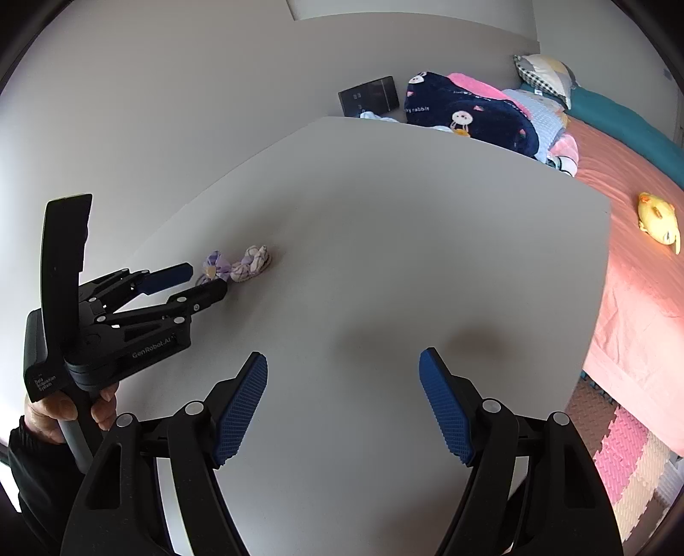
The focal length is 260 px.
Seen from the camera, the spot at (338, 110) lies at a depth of 44.6 centimeters.
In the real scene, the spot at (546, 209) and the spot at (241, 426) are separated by 26.6 centimeters, point to point.
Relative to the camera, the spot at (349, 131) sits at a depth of 35.1 centimeters.
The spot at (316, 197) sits 25.5 centimeters from the camera.
